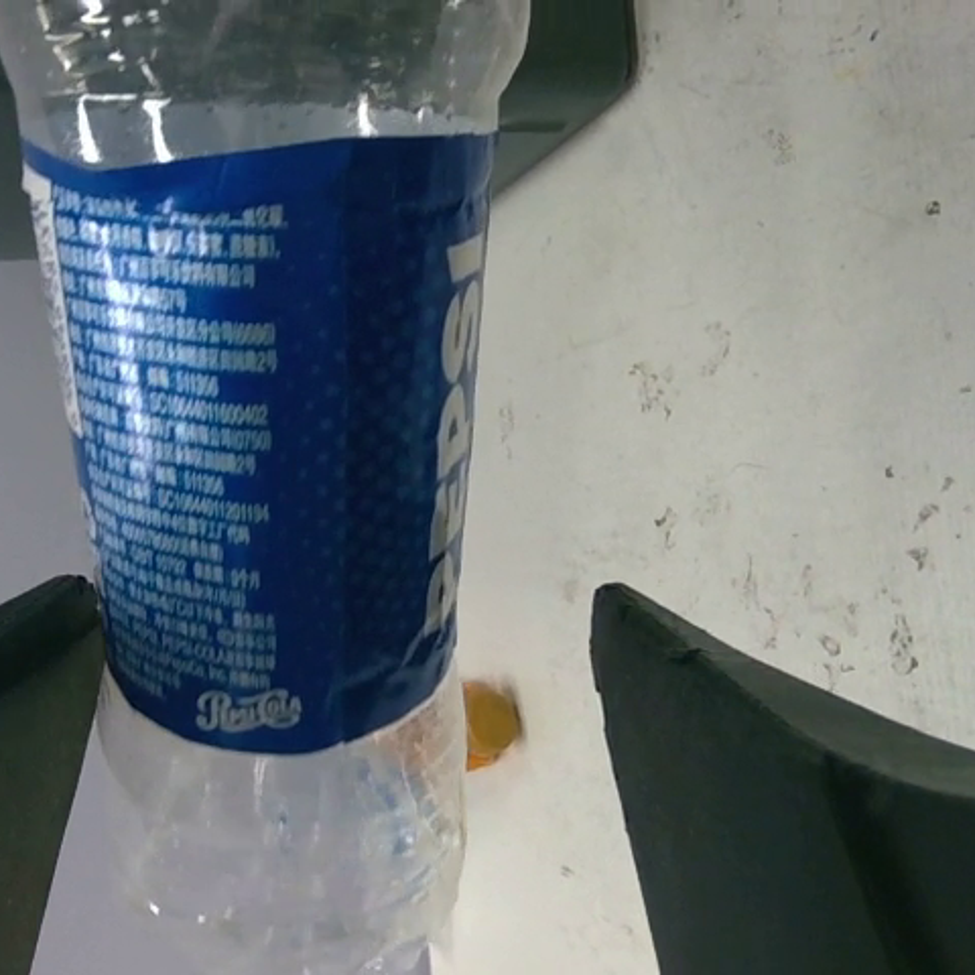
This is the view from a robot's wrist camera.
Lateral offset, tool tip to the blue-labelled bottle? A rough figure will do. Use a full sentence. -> For the fingers to line up with the blue-labelled bottle, the hand should shift 6 mm left.
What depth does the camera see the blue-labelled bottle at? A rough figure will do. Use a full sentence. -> The depth of the blue-labelled bottle is 84 mm.
